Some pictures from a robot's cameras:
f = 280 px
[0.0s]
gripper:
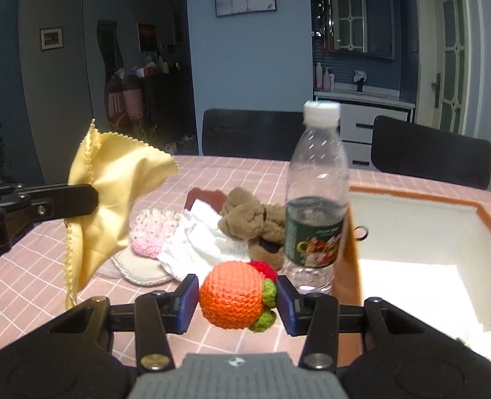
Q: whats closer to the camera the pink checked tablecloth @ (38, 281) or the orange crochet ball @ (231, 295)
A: The orange crochet ball is nearer the lens.
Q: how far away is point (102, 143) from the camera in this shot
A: Depth: 0.144 meters.
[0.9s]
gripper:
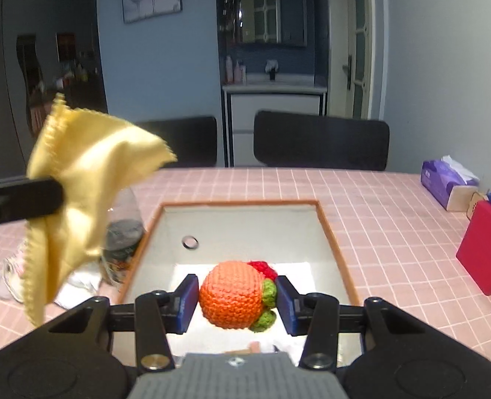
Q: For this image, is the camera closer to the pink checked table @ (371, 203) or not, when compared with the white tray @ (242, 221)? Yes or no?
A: No
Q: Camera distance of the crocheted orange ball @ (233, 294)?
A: Approximately 0.138 meters.
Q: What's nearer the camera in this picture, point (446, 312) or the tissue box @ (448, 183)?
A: Looks like point (446, 312).
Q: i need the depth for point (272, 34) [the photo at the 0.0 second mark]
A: 1.650 meters, roughly.
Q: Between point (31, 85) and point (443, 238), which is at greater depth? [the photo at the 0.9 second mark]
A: Point (31, 85) is the more distant one.
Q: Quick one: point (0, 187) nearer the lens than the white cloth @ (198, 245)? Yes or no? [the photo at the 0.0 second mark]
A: Yes
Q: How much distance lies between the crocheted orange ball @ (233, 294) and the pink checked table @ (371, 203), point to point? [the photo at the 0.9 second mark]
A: Just about 0.509 meters.
